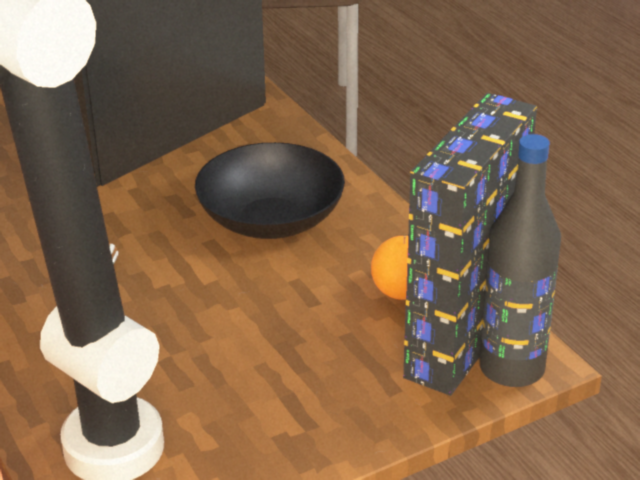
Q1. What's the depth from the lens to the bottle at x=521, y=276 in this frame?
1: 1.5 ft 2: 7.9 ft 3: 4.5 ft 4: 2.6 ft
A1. 3

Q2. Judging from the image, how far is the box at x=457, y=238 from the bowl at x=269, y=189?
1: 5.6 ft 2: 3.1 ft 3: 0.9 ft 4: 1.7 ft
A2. 4

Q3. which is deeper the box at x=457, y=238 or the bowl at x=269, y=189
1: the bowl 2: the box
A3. 1

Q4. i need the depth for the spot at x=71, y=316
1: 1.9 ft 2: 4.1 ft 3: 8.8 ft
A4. 2

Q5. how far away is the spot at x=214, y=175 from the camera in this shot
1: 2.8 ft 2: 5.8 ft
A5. 2

